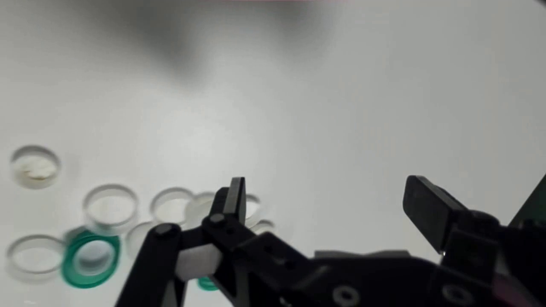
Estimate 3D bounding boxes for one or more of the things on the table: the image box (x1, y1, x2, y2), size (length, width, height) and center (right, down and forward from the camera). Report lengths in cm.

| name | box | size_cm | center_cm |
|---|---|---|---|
| green tape roll | [61, 230, 120, 289] | [4.1, 4.0, 2.5] | [-15.0, 8.5, 24.1] |

